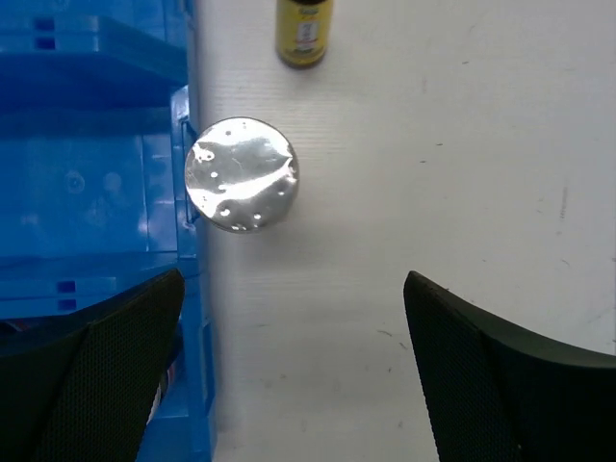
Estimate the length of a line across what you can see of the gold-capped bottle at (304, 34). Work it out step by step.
Real span ~ 4.0 cm
Edges: (276, 34), (328, 34)
Span in the image = 328 - 276 = 52 px
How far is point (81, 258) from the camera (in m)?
0.310
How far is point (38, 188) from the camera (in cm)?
31.9
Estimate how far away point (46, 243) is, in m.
0.323
